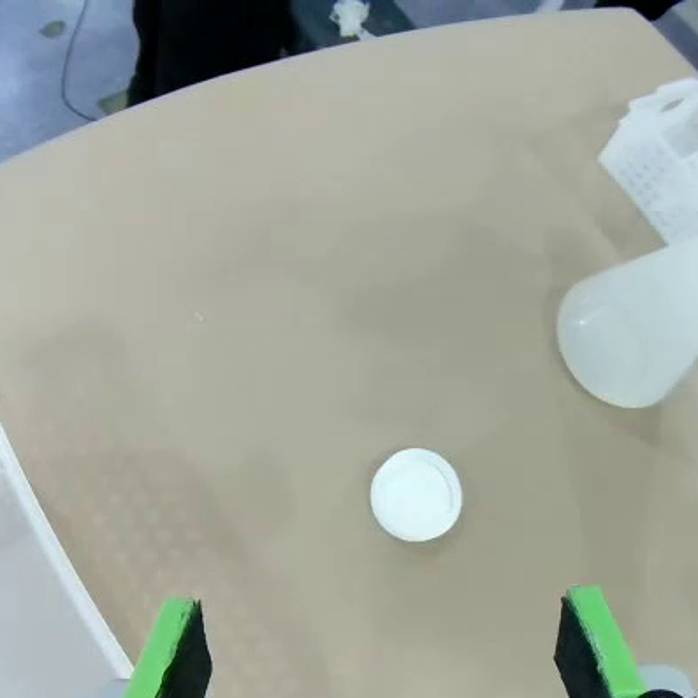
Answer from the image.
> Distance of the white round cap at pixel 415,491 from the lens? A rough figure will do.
It's about 14 inches away.
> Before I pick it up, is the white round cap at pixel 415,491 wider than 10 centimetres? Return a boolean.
False
